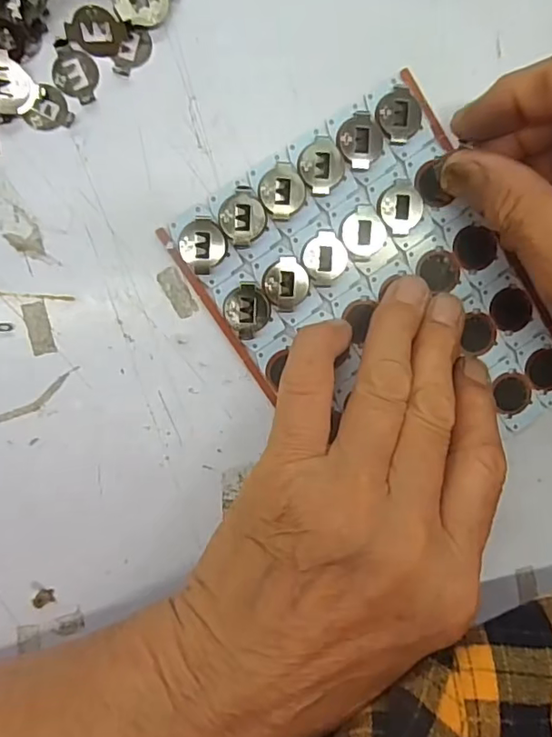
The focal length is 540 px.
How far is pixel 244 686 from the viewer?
0.165 meters

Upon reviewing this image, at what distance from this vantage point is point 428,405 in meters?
0.185

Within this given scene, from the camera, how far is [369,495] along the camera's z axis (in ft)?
0.545

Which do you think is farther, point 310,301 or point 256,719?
point 310,301

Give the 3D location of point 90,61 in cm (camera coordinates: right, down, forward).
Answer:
(-6.8, -11.3, 19.7)

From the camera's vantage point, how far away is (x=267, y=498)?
0.554ft

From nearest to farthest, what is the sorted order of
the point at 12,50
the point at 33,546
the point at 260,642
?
the point at 260,642 < the point at 12,50 < the point at 33,546

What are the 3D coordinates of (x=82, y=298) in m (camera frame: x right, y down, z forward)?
(-0.075, -0.027, 0.209)

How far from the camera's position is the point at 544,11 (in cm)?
20.7

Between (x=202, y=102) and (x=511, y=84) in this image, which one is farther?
(x=202, y=102)

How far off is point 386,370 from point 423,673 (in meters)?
0.102

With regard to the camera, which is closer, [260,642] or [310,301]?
[260,642]

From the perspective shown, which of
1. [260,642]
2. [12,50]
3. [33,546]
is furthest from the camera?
[33,546]

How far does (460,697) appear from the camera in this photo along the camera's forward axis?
18.0cm

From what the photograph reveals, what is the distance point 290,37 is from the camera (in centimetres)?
20.2

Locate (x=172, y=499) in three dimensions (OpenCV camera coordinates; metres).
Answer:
(-0.042, 0.053, 0.223)

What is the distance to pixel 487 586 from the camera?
0.242 meters

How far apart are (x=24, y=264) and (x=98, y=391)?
0.055 m

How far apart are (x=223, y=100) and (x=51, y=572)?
19.9cm

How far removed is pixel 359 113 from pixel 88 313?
0.130 meters

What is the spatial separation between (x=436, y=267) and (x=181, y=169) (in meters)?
0.108

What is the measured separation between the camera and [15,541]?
22.3 centimetres

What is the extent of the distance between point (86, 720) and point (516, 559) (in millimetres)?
179
